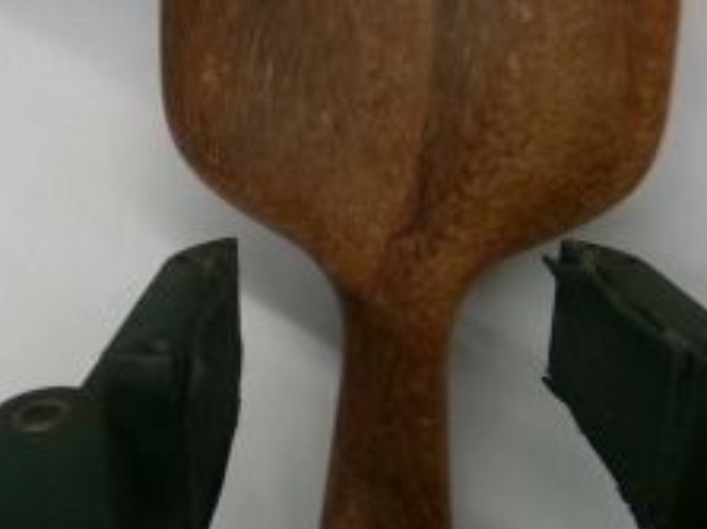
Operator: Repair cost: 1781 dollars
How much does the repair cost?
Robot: The repair costs 1781 dollars.
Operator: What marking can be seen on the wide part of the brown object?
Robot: A dark streak runs lengthwise down the wide part, along with fine grain.
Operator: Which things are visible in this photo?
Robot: A brown wooden object with a wide head and narrow handle, two dark gripper fingers, and a pale surface are in view.
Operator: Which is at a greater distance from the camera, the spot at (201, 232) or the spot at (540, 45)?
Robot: the spot at (201, 232)
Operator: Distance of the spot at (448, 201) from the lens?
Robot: 84 mm
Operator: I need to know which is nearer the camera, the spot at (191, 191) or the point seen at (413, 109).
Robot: the point seen at (413, 109)
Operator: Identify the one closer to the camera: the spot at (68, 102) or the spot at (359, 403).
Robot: the spot at (359, 403)
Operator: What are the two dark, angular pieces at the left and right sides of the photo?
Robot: The gripper's fingers
